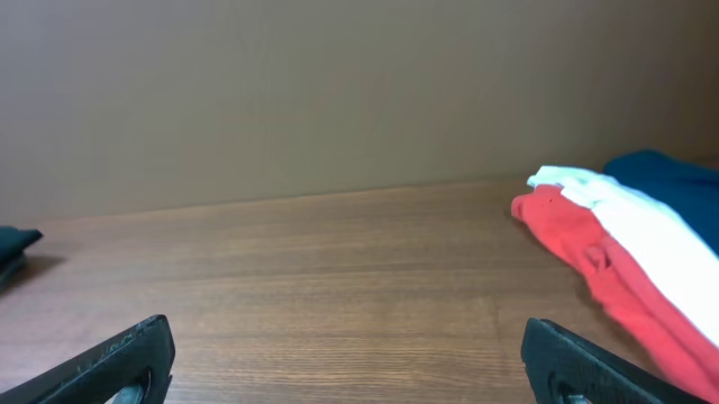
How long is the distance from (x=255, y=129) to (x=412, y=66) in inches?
10.65

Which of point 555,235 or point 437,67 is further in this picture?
point 437,67

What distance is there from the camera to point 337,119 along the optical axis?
581mm

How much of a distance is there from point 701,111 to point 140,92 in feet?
2.81

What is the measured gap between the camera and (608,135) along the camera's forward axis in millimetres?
550

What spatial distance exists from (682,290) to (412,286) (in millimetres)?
226

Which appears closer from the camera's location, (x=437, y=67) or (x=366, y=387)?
(x=366, y=387)

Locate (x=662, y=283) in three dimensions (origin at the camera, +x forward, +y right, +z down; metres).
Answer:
(0.297, 0.252, 0.068)

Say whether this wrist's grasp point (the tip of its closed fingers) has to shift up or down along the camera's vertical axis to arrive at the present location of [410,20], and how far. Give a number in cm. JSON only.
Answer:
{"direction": "up", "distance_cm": 28.5}

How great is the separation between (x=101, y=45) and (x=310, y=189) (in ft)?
1.30

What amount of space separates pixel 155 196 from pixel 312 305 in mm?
466

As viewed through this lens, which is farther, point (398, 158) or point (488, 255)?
point (398, 158)

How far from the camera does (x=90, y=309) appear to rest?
1.436 ft

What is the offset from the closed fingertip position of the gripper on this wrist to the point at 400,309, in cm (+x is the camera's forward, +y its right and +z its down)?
(26.9, 4.5, 7.3)

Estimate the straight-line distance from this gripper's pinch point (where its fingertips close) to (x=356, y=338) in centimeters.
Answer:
25.9

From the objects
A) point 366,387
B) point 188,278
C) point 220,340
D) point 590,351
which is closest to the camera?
point 590,351

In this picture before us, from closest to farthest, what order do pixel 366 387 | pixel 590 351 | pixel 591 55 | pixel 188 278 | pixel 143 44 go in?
1. pixel 590 351
2. pixel 366 387
3. pixel 188 278
4. pixel 591 55
5. pixel 143 44

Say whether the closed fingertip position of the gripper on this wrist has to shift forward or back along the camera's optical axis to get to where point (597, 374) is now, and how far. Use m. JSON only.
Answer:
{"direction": "back", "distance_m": 0.026}

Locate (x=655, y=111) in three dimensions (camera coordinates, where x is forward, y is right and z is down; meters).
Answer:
(0.528, 0.439, -0.131)

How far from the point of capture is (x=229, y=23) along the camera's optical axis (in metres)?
0.53

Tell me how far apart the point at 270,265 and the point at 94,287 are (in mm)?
239

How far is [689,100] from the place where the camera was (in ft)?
1.70

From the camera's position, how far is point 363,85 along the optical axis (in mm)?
552

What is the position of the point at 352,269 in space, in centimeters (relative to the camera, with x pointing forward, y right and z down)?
(43.3, -0.5, 8.2)

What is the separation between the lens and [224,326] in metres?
0.38

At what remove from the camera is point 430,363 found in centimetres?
30.2

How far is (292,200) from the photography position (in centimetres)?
63.7
